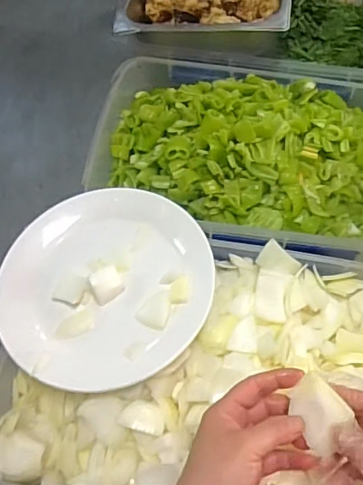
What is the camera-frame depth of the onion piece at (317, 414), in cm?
41.1
